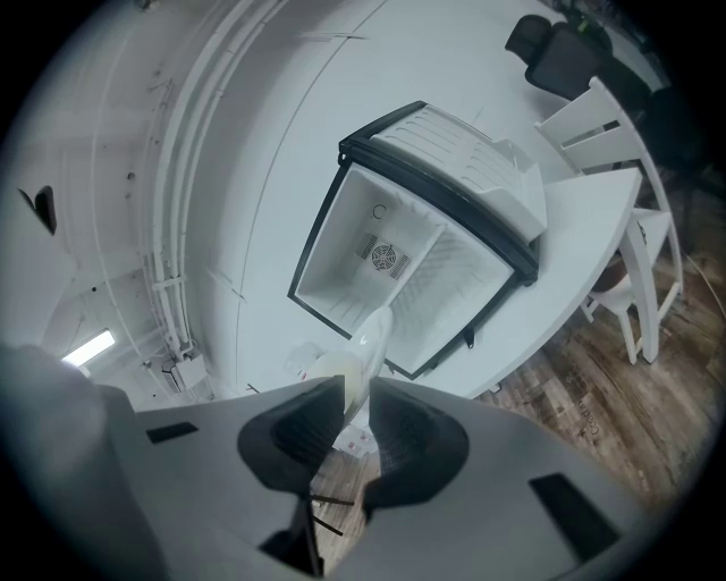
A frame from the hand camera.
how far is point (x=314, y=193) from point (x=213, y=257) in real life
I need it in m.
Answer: I'd say 1.375 m.
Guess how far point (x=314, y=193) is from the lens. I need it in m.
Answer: Depth: 1.007 m.
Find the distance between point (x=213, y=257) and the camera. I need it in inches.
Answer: Around 58.9 in.
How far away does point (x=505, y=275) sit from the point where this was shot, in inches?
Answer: 11.8 in, roughly.
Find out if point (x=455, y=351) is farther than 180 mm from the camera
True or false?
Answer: true
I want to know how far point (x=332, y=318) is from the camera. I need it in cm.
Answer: Around 47.7 cm.
